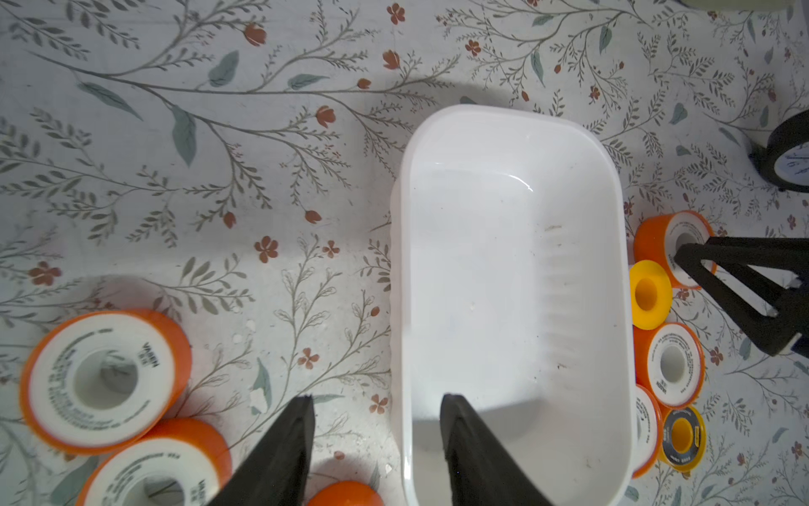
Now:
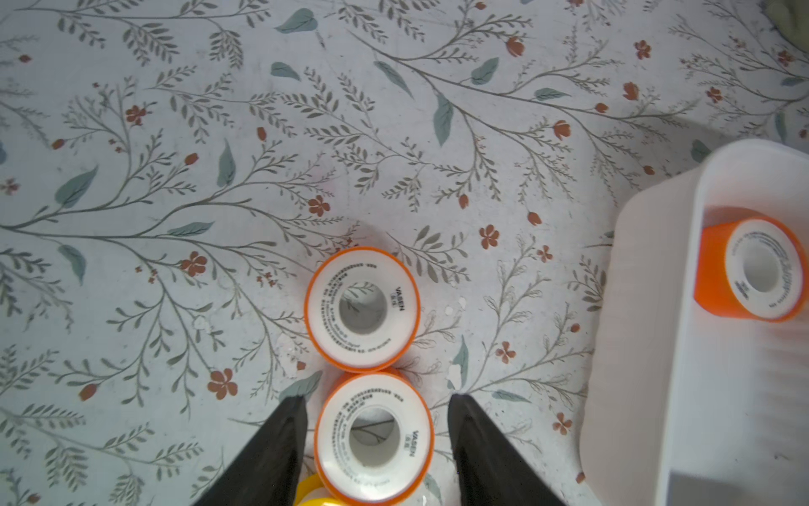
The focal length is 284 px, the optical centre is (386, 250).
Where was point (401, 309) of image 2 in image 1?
[155, 365]
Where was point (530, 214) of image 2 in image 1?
[307, 213]
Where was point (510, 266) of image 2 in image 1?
[297, 272]
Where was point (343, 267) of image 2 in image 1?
[67, 344]
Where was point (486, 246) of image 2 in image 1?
[265, 259]
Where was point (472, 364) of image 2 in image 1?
[275, 382]
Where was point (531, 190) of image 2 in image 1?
[304, 188]
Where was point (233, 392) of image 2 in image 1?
out of view
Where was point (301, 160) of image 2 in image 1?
[6, 226]
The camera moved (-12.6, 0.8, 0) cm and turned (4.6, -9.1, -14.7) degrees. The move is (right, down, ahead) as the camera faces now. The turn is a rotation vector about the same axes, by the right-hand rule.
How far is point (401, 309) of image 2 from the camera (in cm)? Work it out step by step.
Same point in image 1: (155, 365)
Lens distortion: small
With the camera's turn undone = (155, 365) rotated by (-4.6, 9.1, 14.7) degrees = (195, 325)
Parallax in x = 195 - 401 = -206 px
Pixels from centre = 195 - 386 = -191 px
Depth = (focal length × move right - pixels from centre × move ahead) / parallax = (284 × (-12.6) - (-191) × 0) / (-206) = (-3578.4 - 0) / (-206) = -3578.4 / (-206) = 17.4 cm
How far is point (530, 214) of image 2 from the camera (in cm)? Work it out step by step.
Same point in image 1: (307, 213)
Lens distortion: small
With the camera's turn undone = (307, 213) rotated by (-4.6, 9.1, 14.7) degrees = (363, 224)
Parallax in x = 363 - 530 = -167 px
Pixels from centre = 363 - 386 = -23 px
Depth = (focal length × move right - pixels from centre × move ahead) / parallax = (284 × (-12.6) - (-23) × 0) / (-167) = (-3578.4 - 0) / (-167) = -3578.4 / (-167) = 21.4 cm
